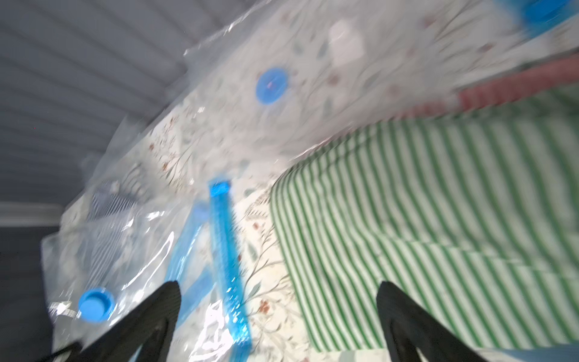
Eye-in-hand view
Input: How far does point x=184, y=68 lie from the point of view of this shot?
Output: Somewhere near 42.1 centimeters.
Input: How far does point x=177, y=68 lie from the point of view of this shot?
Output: Somewhere near 41.7 centimeters.
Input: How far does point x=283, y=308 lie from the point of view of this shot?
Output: Somewhere near 25.1 centimeters.
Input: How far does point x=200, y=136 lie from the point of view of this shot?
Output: Somewhere near 38.0 centimeters.
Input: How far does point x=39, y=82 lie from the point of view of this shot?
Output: Somewhere near 35.8 centimeters.
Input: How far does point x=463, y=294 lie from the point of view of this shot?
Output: Somewhere near 14.7 centimeters.
